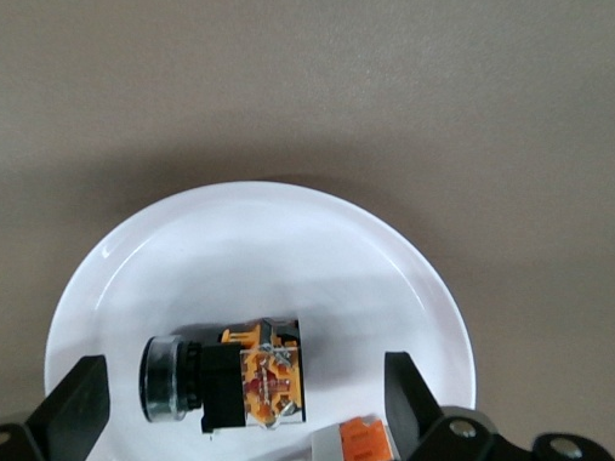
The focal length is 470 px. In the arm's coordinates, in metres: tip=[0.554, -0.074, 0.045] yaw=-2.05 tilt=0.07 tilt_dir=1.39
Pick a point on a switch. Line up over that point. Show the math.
Switch: pixel (227, 374)
Where the gripper would land: (258, 309)
Offset right in the image ≈ -0.011 m
Offset up in the image ≈ -0.018 m
Image right, in the arm's axes = (cos(yaw), sin(yaw)) = (cos(-2.05), sin(-2.05)) = (-0.461, -0.887)
Image up, in the arm's axes = (-sin(yaw), cos(yaw)) = (0.887, -0.461)
Move = offset right · image right + offset up · image up = -0.011 · (-0.461, -0.887) + (-0.018) · (0.887, -0.461) = (-0.011, 0.018) m
Goal = tip + move = (0.554, -0.074) + (-0.011, 0.018) = (0.543, -0.056) m
Length of the move = √((-0.011)² + 0.018²) = 0.021 m
Lined up before moving (within 0.02 m)? 0.021 ≥ 0.02, so no
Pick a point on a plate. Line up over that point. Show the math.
Plate: pixel (250, 250)
Where the gripper would land: (258, 309)
Offset right in the image ≈ -0.003 m
Offset up in the image ≈ 0.028 m
Image right, in the arm's axes = (cos(yaw), sin(yaw)) = (cos(-2.05), sin(-2.05)) = (-0.461, -0.887)
Image up, in the arm's axes = (-sin(yaw), cos(yaw)) = (0.887, -0.461)
Move = offset right · image right + offset up · image up = -0.003 · (-0.461, -0.887) + 0.028 · (0.887, -0.461) = (0.026, -0.010) m
Goal = tip + move = (0.554, -0.074) + (0.026, -0.010) = (0.580, -0.084) m
Length of the move = √(0.026² + (-0.010)²) = 0.028 m
Lined up before moving (within 0.02 m)? 0.028 ≥ 0.02, so no
